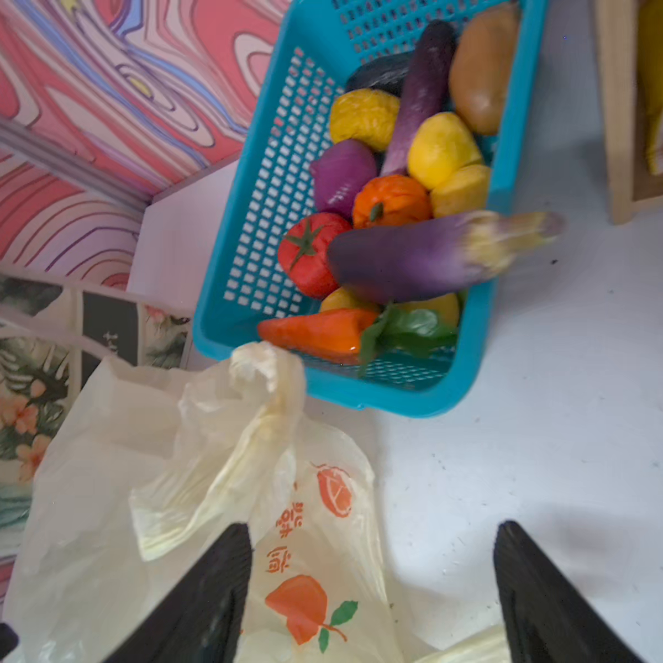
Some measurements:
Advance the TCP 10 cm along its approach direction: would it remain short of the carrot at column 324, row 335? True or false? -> true
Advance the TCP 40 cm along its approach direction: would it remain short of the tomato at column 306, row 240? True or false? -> false
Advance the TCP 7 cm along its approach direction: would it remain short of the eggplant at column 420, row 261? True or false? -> true
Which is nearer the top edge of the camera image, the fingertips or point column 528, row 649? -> the fingertips
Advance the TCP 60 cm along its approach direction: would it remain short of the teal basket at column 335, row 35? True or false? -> false
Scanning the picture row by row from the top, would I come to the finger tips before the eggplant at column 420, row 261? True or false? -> false
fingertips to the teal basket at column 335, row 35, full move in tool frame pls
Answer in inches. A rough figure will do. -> left: 1 / up: 7 / forward: 16
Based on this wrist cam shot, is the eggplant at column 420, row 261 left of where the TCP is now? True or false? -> false
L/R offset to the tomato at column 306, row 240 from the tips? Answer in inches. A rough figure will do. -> left: 2
